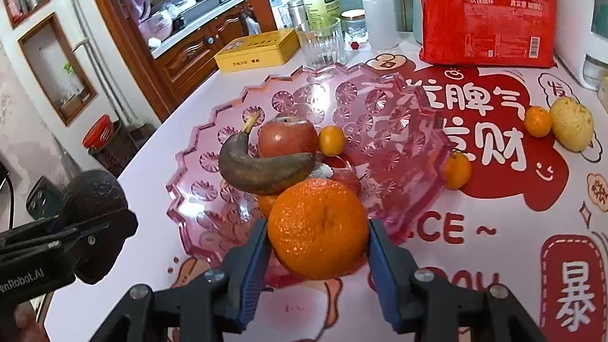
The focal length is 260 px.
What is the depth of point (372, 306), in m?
0.18
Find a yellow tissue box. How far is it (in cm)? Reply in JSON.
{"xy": [270, 48], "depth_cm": 50.5}
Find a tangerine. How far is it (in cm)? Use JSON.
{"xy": [456, 169], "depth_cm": 22.2}
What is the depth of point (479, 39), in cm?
34.1
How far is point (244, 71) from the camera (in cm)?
55.3
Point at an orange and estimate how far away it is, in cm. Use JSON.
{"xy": [318, 232], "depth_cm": 9.5}
